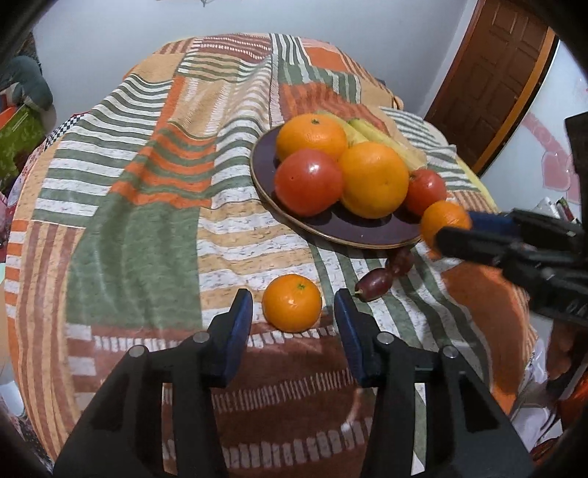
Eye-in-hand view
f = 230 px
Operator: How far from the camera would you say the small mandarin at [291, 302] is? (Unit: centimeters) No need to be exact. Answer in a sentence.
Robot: It's 12 cm away.
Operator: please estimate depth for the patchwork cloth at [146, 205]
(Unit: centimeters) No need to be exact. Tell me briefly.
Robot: Depth: 15 cm.
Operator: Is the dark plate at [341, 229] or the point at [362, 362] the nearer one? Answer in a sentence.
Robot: That's the point at [362, 362].
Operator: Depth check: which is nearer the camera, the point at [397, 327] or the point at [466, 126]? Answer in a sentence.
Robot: It looks like the point at [397, 327] is nearer.
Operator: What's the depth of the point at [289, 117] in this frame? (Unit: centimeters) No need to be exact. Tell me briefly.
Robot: Roughly 27 cm from the viewpoint.
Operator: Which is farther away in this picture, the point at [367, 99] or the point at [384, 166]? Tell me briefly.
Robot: The point at [367, 99], I'd say.
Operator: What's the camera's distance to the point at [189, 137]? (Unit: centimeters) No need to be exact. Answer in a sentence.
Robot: It's roughly 22 cm from the lens.
